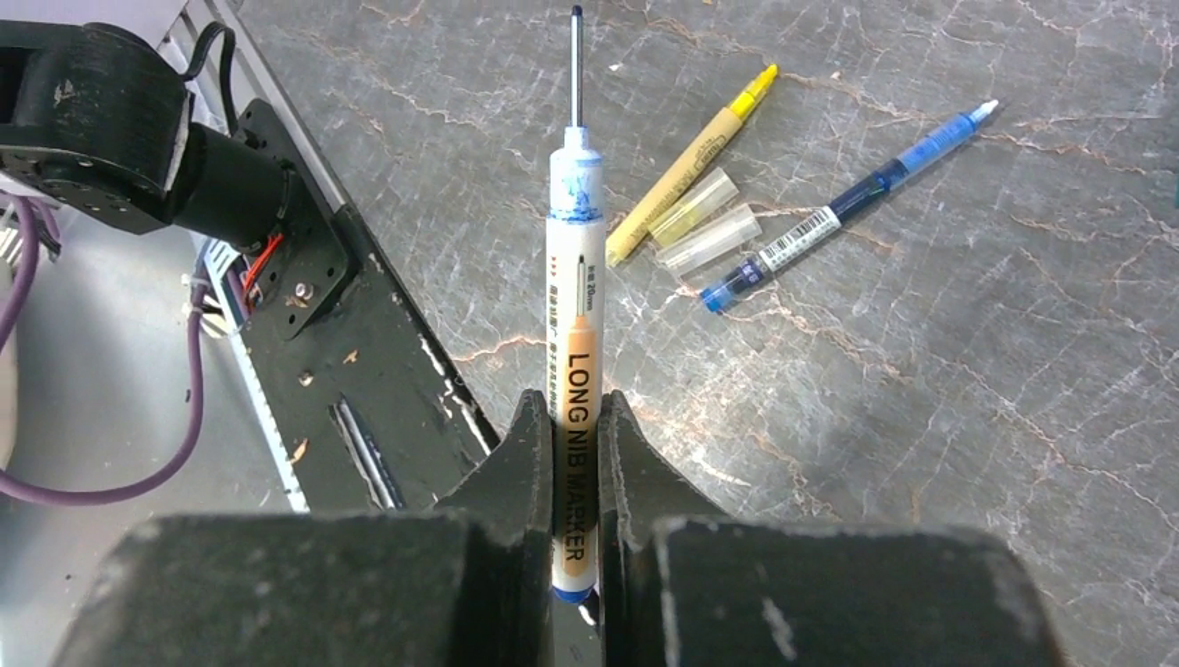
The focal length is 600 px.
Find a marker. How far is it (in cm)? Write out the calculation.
Location: (574, 225)
Opposite edges: (548, 304), (602, 304)
Apparent size = 602 - 548 = 54 px
Actual size ~ 1.0 cm
Distance from the camera = focal length * actual size / apparent size = 600 * 1.0 / 54 = 11.1 cm
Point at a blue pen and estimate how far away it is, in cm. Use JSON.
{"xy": [947, 138], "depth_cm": 20.5}
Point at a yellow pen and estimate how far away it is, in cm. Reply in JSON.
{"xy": [624, 239], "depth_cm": 25.8}
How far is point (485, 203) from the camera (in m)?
0.316
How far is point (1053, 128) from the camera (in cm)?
19.7
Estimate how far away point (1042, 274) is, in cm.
19.0
